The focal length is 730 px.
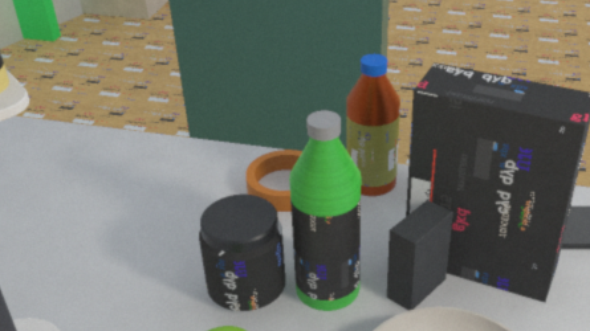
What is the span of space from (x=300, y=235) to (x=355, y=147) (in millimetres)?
198

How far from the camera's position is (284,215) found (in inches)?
34.52

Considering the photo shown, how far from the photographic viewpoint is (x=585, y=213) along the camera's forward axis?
841 mm

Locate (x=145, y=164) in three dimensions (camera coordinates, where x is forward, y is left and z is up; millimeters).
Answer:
(976, 197, 0)

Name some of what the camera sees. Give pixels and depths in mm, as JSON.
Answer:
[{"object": "jar", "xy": [243, 252], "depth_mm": 702}]

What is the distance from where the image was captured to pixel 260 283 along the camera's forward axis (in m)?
0.73

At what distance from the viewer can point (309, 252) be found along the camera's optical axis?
0.71m

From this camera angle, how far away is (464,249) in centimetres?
75.2

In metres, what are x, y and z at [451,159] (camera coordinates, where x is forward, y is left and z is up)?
(0.699, -0.150, 0.006)

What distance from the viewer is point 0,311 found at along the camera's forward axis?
669mm

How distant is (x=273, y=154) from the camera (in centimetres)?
94.1

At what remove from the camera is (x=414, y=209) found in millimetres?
755
